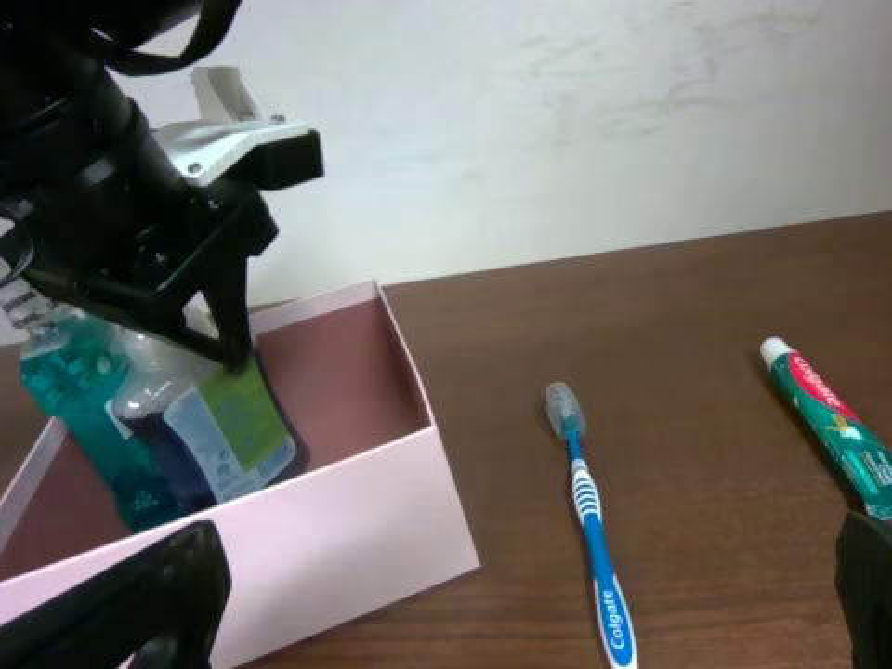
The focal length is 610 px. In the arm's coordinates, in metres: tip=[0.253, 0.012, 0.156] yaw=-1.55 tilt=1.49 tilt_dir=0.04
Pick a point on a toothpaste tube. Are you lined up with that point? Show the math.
Toothpaste tube: pixel (889, 491)
Spot straight below the gripper: below the picture
Offset right in the picture ~ 0.152 m
Offset up in the picture ~ 0.146 m
Picture right, in the arm's axes = (cos(yaw), sin(yaw)) = (cos(-1.55), sin(-1.55)) = (0.021, -1.000)
Picture up, in the arm's axes = (-sin(yaw), cos(yaw)) = (1.000, 0.021)
Move = offset right * picture right + offset up * picture up = 0.152 * (0.021, -1.000) + 0.146 * (1.000, 0.021) = (0.149, -0.149) m
New position = tip + move = (0.253, 0.012) + (0.149, -0.149) = (0.402, -0.137) m
Length of the move = sqrt(0.149**2 + (-0.149)**2) = 0.211 m
Lined up (within 0.02 m)? 0.211 >= 0.02, so no
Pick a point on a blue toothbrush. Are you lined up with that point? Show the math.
Blue toothbrush: pixel (567, 419)
Spot straight below the gripper: below the picture
Offset right in the picture ~ 0.005 m
Offset up in the picture ~ 0.227 m
Picture right, in the arm's axes = (cos(yaw), sin(yaw)) = (cos(-1.55), sin(-1.55)) = (0.021, -1.000)
Picture up, in the arm's axes = (-sin(yaw), cos(yaw)) = (1.000, 0.021)
Move = offset right * picture right + offset up * picture up = 0.005 * (0.021, -1.000) + 0.227 * (1.000, 0.021) = (0.227, 0.000) m
New position = tip + move = (0.253, 0.012) + (0.227, 0.000) = (0.480, 0.012) m
Length of the move = sqrt(0.227**2 + 0.000**2) = 0.227 m
Lined up (within 0.02 m)? 0.227 >= 0.02, so no
